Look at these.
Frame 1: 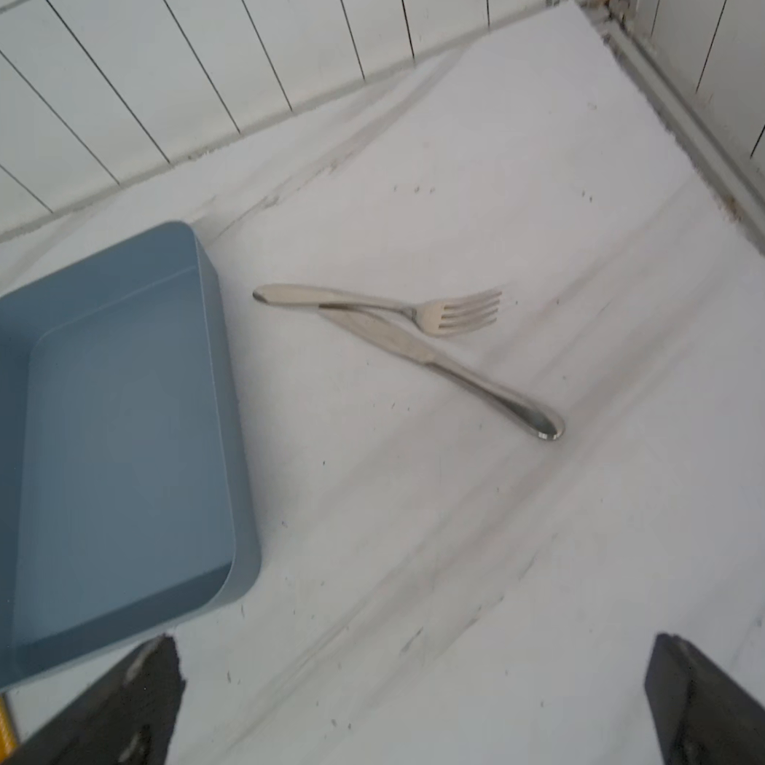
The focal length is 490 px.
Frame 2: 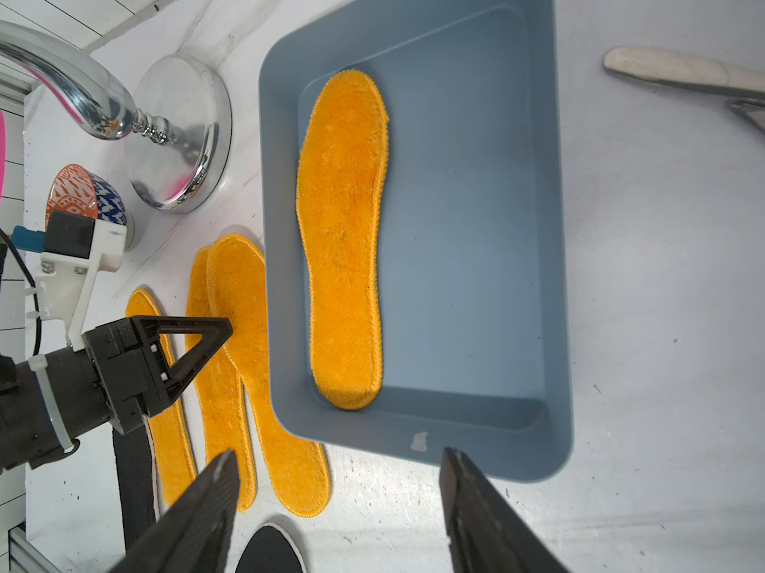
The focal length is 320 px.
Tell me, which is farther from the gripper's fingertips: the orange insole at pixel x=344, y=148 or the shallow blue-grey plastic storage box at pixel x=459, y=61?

The shallow blue-grey plastic storage box

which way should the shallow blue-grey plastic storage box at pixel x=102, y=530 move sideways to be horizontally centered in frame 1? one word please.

Right

